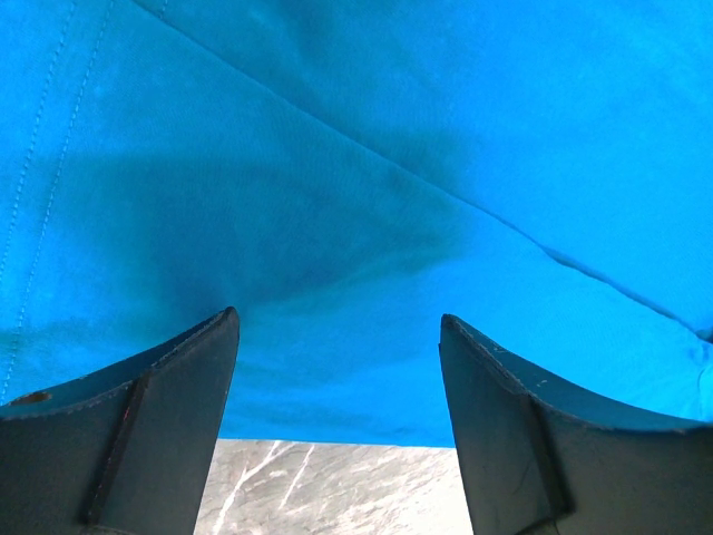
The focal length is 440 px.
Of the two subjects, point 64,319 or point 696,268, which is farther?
point 696,268

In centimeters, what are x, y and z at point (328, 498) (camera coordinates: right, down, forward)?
(-1.5, 12.8, 24.2)

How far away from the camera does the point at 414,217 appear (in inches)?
6.51

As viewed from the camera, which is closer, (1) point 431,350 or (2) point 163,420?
(2) point 163,420

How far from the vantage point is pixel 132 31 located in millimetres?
107

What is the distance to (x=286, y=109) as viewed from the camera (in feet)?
0.426

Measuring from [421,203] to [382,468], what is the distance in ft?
0.526

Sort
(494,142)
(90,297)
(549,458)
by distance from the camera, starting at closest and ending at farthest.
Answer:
(549,458) < (90,297) < (494,142)

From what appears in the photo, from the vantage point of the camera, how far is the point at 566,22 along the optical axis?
14.6 centimetres

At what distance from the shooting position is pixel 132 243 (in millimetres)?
134

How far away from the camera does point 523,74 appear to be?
0.150 meters

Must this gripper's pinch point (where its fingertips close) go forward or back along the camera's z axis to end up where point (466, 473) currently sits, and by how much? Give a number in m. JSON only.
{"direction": "back", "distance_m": 0.034}

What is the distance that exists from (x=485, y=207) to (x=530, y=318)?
76 mm

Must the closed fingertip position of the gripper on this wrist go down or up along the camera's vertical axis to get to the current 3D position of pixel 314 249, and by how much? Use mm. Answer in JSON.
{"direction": "up", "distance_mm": 25}

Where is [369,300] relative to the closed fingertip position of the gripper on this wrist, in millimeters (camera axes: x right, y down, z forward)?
(12, -5, 29)

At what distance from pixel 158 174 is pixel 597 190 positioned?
0.176 meters

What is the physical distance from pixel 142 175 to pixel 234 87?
1.45 inches

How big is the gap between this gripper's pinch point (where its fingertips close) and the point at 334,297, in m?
0.023

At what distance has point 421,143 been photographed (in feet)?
0.494

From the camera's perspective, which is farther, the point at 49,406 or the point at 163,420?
the point at 163,420

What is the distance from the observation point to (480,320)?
20.8 centimetres

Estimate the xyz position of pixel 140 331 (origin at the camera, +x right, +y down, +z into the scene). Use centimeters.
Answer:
(-7.3, 2.1, 14.8)

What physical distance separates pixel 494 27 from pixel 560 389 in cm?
11.5

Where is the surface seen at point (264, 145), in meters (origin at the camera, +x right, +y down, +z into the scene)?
(-0.028, -0.038, 0.133)

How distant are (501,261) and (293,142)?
0.352 feet

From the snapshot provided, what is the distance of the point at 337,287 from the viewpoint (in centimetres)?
16.9

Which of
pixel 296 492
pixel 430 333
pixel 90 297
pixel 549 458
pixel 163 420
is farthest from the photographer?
pixel 296 492
